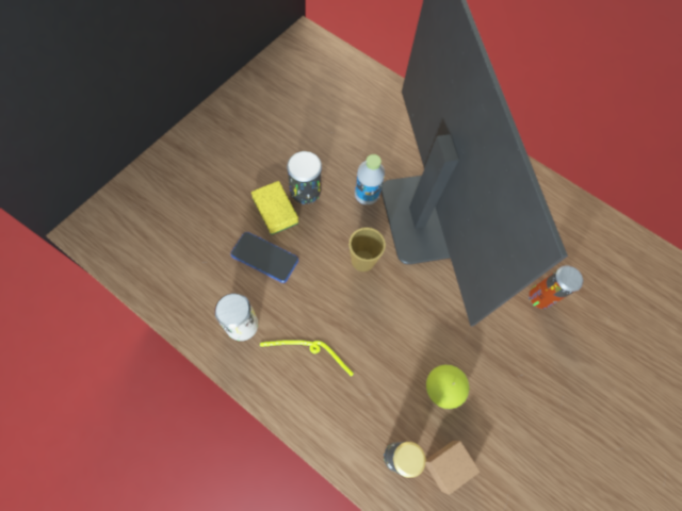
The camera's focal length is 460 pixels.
Of the spot at (536, 275) and the phone at (264, 257), the more distant from the viewpoint is the phone at (264, 257).
The can at (305, 177) appears at a camera distance of 973 millimetres.
The spot at (29, 446) has a depth from the camera of 1546 millimetres.
